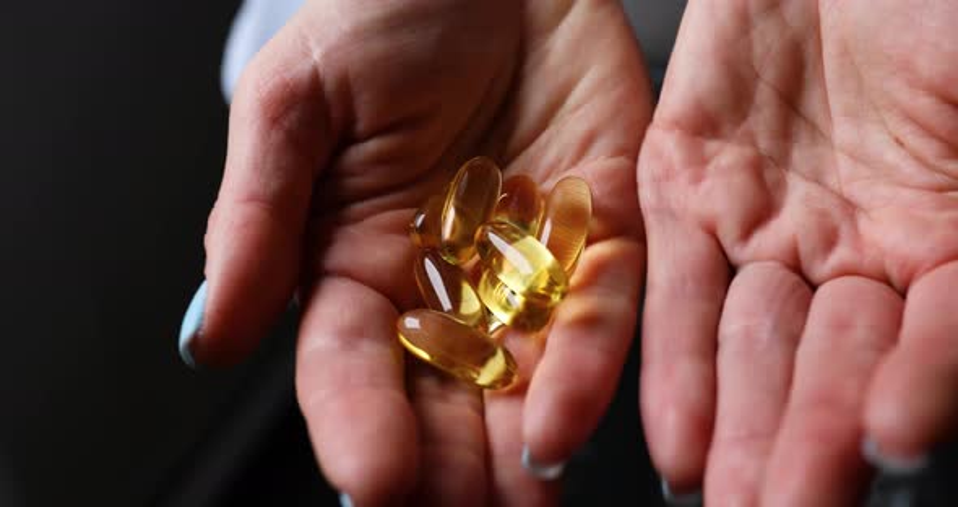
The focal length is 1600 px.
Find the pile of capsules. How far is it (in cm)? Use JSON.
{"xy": [491, 267], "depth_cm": 31.3}
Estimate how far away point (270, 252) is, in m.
0.296
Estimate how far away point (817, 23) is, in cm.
34.2
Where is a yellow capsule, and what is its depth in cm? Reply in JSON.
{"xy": [457, 348], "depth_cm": 29.2}
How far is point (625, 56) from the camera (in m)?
0.356
